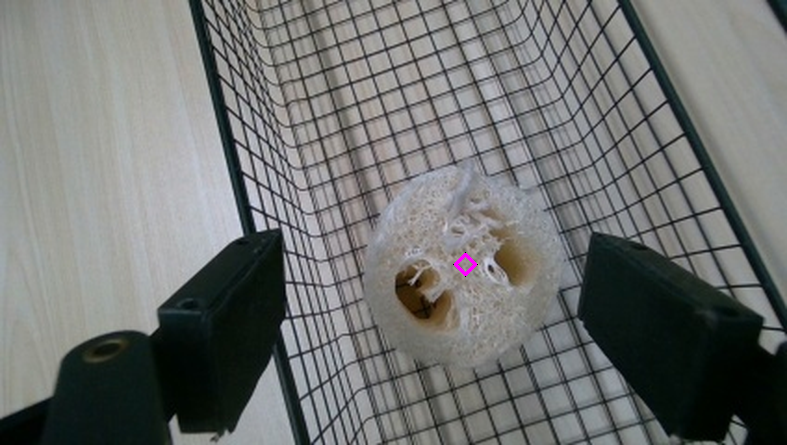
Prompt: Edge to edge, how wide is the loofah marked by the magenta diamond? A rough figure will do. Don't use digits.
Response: six centimetres

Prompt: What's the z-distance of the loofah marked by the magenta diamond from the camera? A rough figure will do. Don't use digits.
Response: twelve centimetres

